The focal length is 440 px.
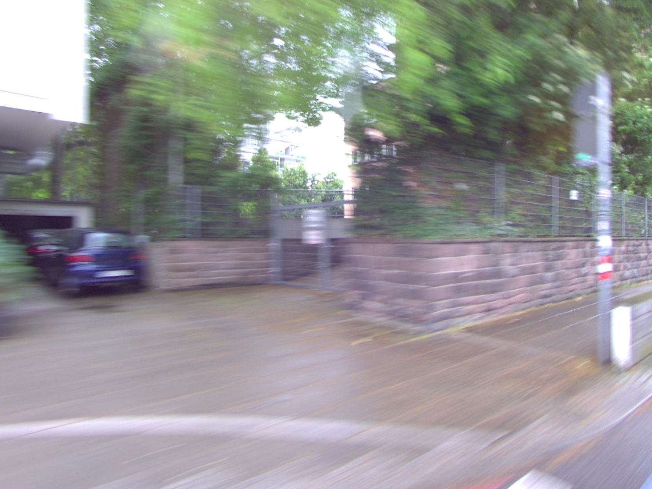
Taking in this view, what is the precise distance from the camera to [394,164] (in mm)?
7041

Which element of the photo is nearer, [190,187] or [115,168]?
[190,187]

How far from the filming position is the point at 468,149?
23.9 feet

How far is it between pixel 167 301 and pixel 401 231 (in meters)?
5.34

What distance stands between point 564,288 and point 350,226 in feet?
17.3

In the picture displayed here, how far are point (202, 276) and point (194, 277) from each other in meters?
0.21

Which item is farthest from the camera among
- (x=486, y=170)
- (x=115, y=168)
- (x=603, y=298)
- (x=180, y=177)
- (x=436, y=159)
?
(x=115, y=168)

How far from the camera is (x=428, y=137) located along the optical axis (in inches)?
271

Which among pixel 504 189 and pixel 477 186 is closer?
pixel 477 186

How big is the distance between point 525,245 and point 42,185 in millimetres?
23407

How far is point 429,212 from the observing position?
668 centimetres

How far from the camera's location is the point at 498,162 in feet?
25.4

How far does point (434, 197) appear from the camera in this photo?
6.89m

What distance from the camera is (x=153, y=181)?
39.8 feet

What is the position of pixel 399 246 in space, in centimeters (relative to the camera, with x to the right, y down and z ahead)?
(116, 3, 697)

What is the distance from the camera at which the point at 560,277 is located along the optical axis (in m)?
9.45

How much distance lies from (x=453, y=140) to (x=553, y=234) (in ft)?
13.3

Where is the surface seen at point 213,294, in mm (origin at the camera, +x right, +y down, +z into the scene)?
(-2603, 1106, 10363)

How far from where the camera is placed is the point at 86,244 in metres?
10.0

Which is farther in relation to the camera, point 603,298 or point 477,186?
point 603,298

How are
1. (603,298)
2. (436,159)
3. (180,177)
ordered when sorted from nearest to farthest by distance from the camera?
(436,159) → (603,298) → (180,177)

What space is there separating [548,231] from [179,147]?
8.82 meters

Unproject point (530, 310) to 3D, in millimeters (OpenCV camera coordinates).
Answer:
(3896, 1207, 8406)
